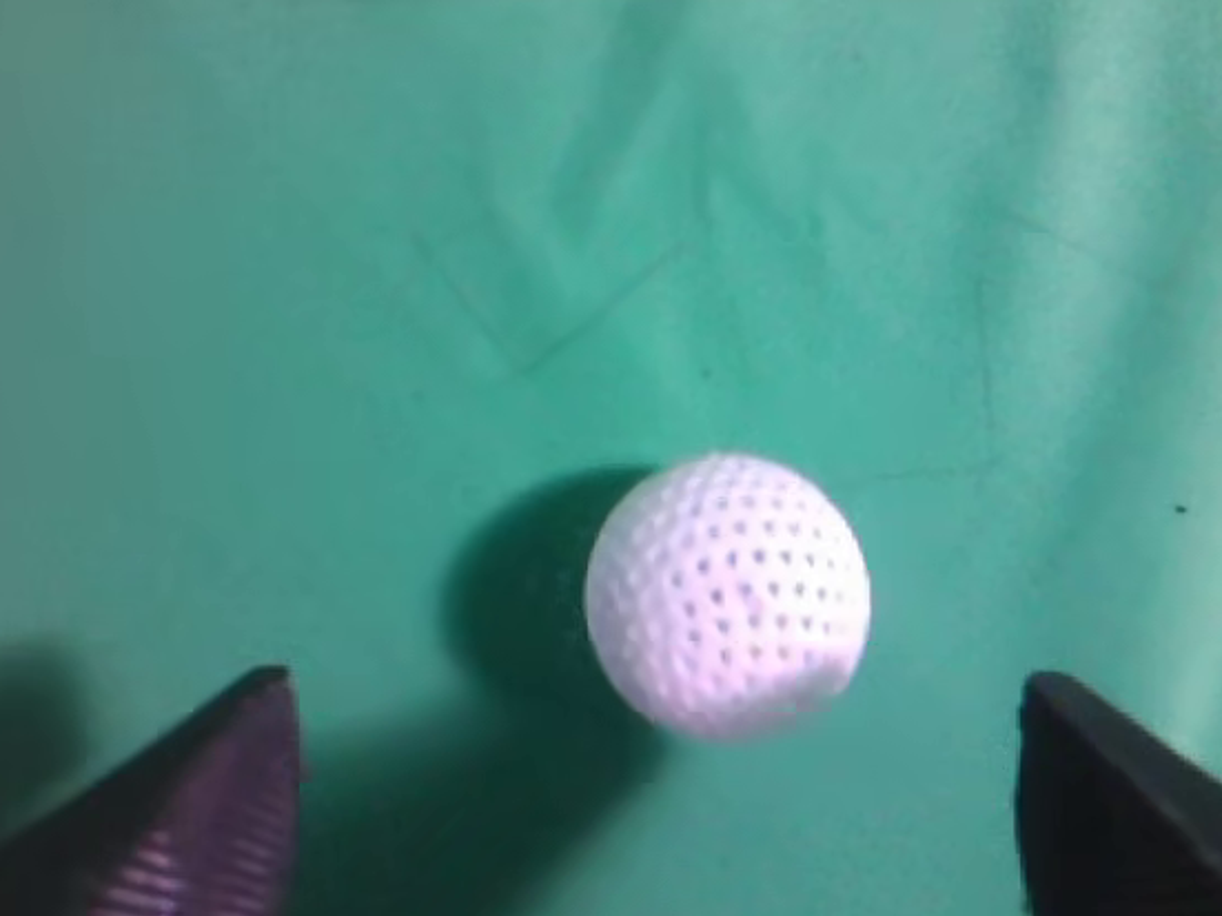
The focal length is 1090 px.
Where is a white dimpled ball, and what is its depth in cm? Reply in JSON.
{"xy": [726, 579], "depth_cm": 14.5}
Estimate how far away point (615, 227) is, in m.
0.176
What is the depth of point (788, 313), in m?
0.176
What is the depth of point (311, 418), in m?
0.181
